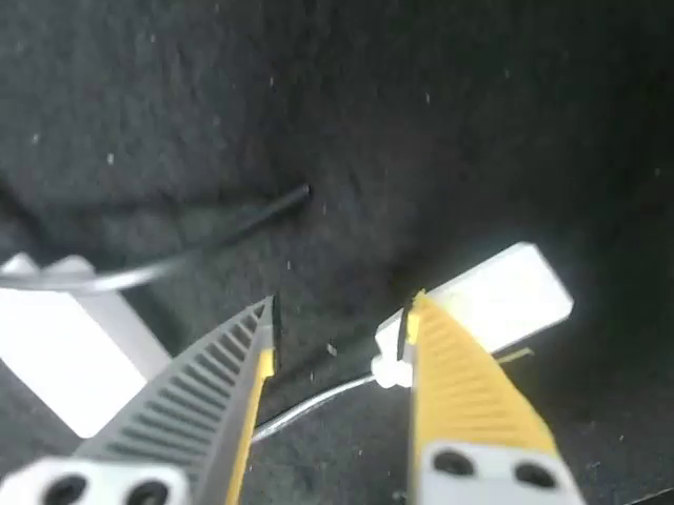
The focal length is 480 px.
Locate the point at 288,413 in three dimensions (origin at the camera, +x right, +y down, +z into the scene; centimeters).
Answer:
(-1.3, 6.1, 17.4)

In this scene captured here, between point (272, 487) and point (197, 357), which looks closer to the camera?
point (197, 357)

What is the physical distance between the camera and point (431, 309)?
11.9 centimetres

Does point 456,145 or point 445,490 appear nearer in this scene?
point 445,490

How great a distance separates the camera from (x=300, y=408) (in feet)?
0.570

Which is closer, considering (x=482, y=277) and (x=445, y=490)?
(x=445, y=490)

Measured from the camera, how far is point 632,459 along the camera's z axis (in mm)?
187

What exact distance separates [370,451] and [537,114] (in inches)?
5.22

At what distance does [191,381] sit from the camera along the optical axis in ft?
0.310

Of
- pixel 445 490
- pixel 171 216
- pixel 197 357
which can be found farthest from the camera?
pixel 171 216

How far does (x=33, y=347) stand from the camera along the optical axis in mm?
142

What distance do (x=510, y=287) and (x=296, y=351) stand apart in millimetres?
73

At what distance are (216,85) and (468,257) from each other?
0.090 m

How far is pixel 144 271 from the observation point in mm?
143

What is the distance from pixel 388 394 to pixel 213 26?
13.0 cm

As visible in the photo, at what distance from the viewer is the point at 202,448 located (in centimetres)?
8.0

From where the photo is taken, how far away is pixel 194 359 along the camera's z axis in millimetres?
101

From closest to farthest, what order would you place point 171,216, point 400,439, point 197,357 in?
1. point 197,357
2. point 171,216
3. point 400,439

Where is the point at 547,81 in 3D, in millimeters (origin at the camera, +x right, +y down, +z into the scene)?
(59, -44, 128)

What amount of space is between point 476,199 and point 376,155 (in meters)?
0.033

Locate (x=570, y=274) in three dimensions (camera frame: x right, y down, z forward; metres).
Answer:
(0.078, 0.009, 0.152)

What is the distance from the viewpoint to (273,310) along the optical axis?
119mm

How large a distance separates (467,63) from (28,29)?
0.112 meters
